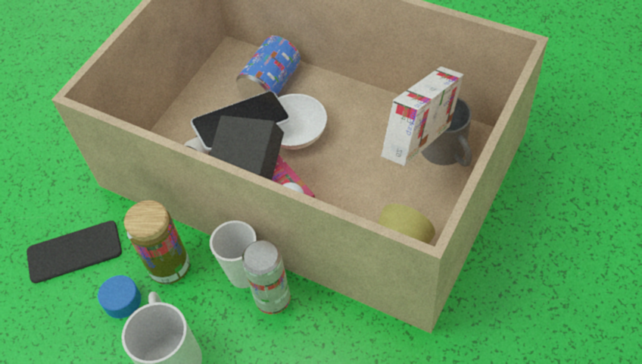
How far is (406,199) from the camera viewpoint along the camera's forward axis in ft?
3.92

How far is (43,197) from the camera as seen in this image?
49.28 inches

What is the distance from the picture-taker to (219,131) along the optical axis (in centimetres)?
111.6

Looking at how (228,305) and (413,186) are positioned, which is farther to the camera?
(413,186)

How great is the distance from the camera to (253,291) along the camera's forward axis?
105.1 centimetres

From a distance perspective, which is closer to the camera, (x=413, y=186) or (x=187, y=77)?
(x=413, y=186)

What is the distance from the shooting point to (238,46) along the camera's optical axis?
1417 millimetres

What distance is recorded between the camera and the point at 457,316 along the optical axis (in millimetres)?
1079

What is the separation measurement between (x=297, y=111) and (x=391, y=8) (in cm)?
24.9

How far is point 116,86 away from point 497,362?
71.0 cm

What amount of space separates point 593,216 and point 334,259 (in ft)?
1.40

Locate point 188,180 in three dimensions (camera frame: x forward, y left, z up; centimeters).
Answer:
(106.4, 18.8, 0.2)

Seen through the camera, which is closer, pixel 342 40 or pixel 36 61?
pixel 342 40

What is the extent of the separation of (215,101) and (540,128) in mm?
569

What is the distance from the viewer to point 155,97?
4.239ft

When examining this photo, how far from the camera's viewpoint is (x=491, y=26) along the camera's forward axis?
109.8 centimetres

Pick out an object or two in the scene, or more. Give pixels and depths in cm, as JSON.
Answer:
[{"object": "cup", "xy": [231, 248], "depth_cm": 111.7}, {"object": "mug", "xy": [160, 335], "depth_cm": 108.2}, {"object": "box", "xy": [248, 144], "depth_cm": 109.3}, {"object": "phone", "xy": [73, 252], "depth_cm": 117.7}]

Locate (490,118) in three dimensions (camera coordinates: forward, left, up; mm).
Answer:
(1254, -284, 106)
